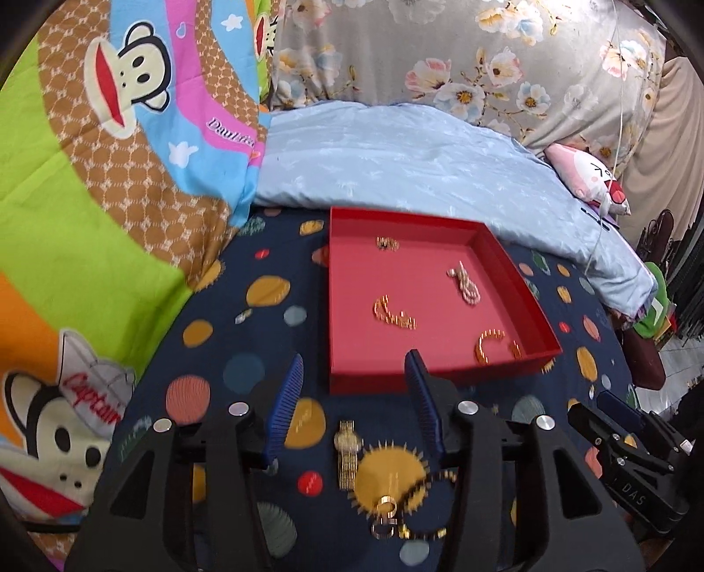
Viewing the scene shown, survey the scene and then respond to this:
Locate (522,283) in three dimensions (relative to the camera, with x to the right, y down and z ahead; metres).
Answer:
(0.213, -0.004, 0.291)

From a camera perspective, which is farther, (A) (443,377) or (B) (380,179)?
(B) (380,179)

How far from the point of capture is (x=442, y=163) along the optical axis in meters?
0.593

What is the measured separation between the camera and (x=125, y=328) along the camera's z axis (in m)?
0.184

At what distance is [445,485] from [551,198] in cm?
82.0

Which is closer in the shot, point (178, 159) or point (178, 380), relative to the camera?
point (178, 380)

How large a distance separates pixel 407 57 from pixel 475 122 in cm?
40.8

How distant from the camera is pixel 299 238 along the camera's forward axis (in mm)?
380

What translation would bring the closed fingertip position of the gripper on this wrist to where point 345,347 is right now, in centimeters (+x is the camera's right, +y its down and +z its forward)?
(-0.6, 2.5, 12.8)

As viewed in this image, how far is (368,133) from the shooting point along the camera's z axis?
0.698m

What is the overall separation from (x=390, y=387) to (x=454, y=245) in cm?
27.5

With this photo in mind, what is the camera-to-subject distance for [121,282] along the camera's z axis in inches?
7.58

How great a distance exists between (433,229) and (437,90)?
2.904ft

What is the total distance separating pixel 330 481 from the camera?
171 millimetres

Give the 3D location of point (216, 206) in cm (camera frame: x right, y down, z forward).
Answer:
(-19.0, -11.2, 33.5)

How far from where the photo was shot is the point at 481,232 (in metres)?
0.387

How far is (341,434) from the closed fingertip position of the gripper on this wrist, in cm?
10.9

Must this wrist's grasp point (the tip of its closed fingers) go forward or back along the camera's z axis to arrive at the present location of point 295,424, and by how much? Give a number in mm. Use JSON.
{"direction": "forward", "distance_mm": 70}

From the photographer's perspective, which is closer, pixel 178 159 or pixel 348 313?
pixel 348 313

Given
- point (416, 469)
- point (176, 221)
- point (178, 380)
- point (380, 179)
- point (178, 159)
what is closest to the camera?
point (416, 469)

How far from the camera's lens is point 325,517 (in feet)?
0.487

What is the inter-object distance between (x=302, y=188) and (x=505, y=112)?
3.438 ft

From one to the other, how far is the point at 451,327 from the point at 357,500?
20.7cm

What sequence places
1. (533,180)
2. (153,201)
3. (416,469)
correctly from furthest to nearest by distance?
1. (533,180)
2. (153,201)
3. (416,469)

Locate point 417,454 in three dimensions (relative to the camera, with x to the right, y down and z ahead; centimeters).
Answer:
(5.5, 14.2, 19.3)

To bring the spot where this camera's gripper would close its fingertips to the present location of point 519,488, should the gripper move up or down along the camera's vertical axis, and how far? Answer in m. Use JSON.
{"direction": "down", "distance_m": 0.025}

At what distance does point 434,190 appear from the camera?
468mm
